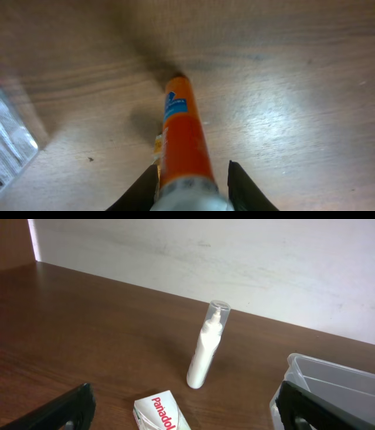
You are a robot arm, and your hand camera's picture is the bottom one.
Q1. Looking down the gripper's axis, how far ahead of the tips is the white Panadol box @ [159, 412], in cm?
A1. 8.9 centimetres.

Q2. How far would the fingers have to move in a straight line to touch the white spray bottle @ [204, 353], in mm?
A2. 178 millimetres.

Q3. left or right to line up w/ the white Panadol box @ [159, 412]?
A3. Left.

